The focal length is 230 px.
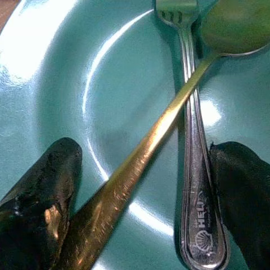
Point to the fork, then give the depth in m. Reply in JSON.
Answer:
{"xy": [192, 140], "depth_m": 0.100}

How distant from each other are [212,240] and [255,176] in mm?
34

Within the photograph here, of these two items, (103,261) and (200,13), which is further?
(200,13)

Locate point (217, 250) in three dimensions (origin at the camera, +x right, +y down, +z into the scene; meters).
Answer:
(0.032, 0.044, 0.088)

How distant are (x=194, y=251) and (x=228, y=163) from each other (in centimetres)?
3.7

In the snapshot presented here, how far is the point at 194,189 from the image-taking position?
0.313 ft

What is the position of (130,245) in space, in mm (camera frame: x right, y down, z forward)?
(-2, 44, 90)

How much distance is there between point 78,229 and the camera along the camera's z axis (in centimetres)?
8.6

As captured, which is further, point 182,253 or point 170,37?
point 170,37

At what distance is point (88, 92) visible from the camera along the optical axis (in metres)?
0.115

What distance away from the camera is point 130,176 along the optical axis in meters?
0.094

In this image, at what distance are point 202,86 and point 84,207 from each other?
0.078 meters

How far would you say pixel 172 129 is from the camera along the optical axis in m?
0.103

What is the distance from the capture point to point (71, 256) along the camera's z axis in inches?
3.19

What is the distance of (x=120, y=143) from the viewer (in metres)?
0.109

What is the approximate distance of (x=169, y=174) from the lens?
102mm

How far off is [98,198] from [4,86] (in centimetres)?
6.6
